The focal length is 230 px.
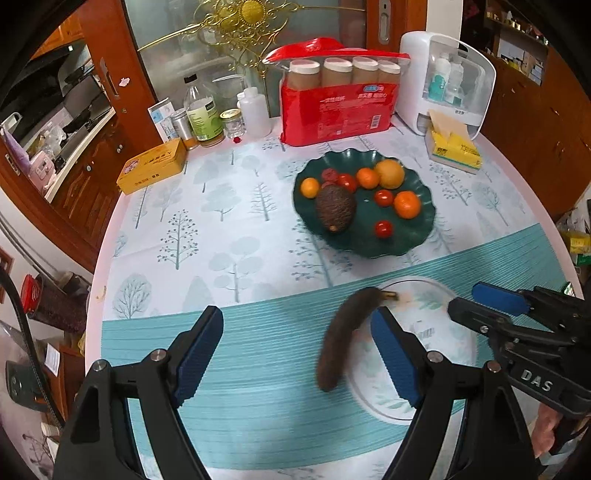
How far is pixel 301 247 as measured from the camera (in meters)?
0.33

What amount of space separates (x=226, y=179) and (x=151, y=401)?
43.6 cm

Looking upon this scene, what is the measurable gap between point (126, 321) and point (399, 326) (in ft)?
1.27

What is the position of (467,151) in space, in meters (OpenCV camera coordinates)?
(0.390, -0.222, 0.365)

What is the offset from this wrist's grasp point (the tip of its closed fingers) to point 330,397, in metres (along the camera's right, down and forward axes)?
(0.042, 0.138, 0.095)

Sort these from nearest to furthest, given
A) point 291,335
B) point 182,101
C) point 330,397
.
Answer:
1. point 330,397
2. point 291,335
3. point 182,101

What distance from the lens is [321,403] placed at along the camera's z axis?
0.728ft

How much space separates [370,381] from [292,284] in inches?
6.46

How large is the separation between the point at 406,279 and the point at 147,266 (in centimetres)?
42.0

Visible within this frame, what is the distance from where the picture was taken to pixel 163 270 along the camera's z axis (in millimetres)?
332

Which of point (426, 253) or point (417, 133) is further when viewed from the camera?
point (417, 133)

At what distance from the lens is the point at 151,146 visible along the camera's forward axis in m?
0.53

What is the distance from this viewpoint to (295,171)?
0.42 metres

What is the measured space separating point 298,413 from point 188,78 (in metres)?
0.64

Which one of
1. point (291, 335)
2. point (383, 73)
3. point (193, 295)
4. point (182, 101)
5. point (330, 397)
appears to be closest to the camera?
point (330, 397)

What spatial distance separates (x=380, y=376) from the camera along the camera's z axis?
0.758 ft

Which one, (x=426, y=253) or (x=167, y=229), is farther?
(x=167, y=229)

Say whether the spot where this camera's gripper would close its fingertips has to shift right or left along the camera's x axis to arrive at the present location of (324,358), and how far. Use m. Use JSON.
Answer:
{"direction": "right", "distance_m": 0.033}

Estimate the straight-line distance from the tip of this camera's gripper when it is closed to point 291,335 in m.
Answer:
0.16

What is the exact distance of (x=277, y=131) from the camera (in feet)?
1.69

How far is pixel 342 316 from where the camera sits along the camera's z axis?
247 millimetres

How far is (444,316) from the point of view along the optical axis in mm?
257

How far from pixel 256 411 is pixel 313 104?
49.7 cm

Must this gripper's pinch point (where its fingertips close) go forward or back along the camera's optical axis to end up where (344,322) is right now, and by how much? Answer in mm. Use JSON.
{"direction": "forward", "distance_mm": 112}

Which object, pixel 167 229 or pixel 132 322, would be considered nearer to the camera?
pixel 132 322

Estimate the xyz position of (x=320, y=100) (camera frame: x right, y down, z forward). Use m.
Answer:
(0.050, -0.282, 0.361)

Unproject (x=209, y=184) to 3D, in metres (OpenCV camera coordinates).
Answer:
(-0.172, -0.133, 0.427)
